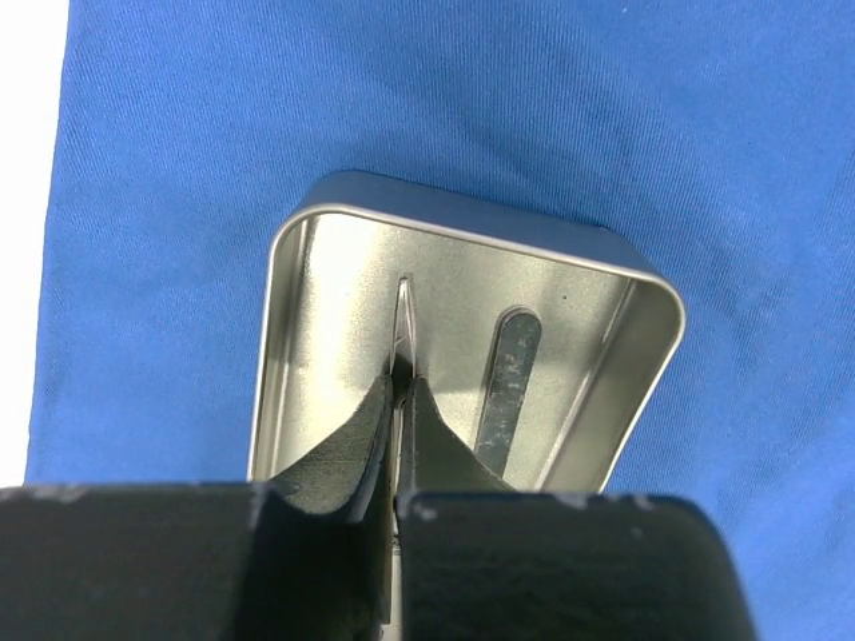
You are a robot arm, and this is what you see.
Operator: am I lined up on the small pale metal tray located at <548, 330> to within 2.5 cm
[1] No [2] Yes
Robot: 1
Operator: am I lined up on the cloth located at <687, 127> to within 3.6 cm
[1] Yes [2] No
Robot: 2
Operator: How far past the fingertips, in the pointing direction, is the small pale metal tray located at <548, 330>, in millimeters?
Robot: 8 mm
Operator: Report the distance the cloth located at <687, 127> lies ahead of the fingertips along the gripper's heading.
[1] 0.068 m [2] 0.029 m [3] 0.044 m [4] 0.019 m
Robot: 2
